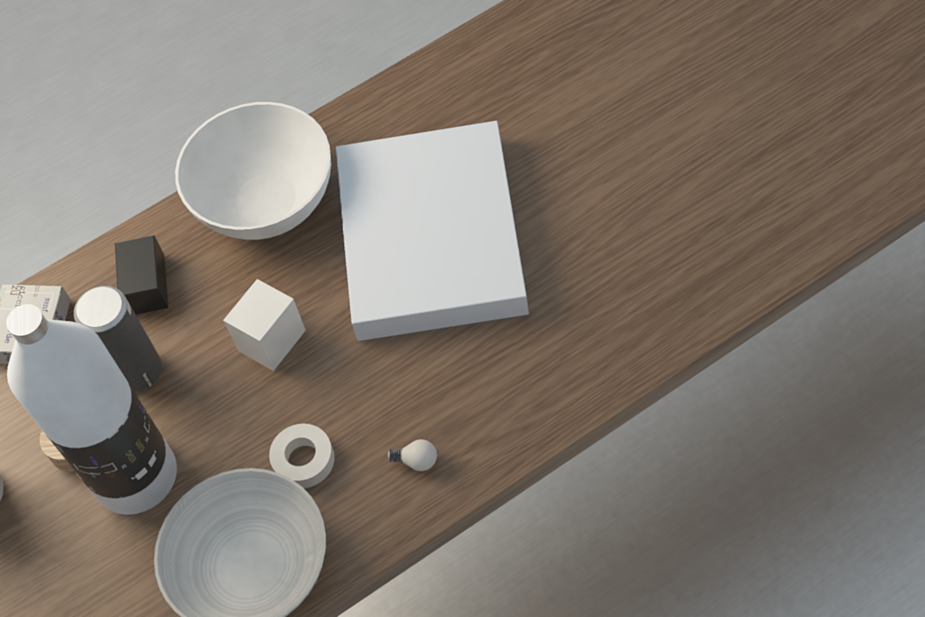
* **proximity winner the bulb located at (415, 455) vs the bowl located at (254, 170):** the bulb
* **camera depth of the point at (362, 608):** 7 feet
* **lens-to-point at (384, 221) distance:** 5 feet
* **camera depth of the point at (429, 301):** 5 feet
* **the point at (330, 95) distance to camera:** 8 feet
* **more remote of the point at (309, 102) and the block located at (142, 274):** the point at (309, 102)
